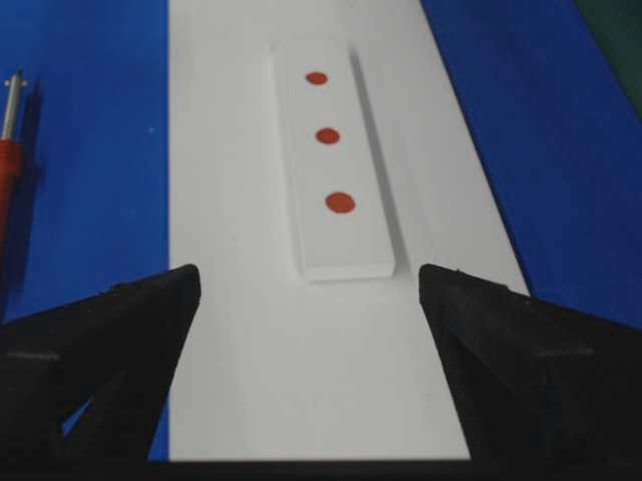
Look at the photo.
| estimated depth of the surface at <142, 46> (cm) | 52.6 |
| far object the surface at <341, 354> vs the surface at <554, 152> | surface at <554, 152> |
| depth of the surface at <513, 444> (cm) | 11.9 |
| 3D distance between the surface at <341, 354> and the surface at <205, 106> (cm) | 22.6 |
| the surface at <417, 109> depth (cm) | 49.6 |
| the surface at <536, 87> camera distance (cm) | 51.9 |
